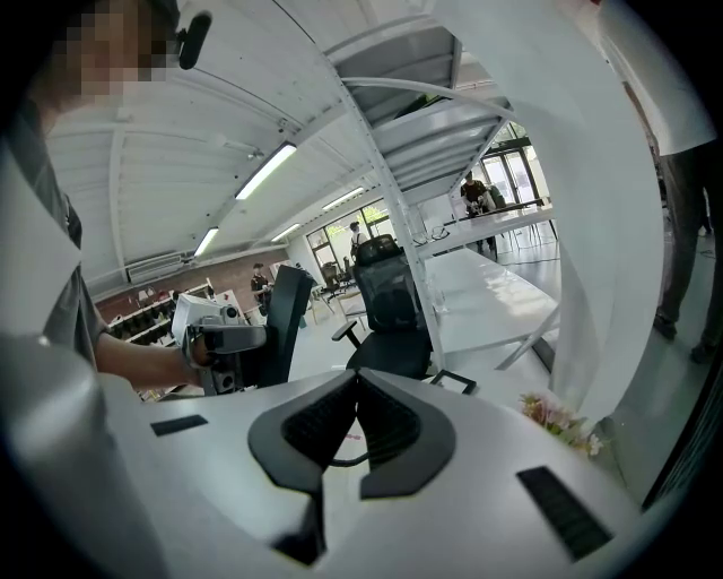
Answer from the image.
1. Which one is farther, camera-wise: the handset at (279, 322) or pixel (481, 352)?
Pixel (481, 352).
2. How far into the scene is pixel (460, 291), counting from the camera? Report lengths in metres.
0.962 m.
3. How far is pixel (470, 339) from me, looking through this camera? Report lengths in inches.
22.9 in.
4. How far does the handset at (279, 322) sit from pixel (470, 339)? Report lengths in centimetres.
67.0 cm.
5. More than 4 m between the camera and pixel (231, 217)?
No.
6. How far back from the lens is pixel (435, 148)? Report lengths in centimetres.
62.4 cm.
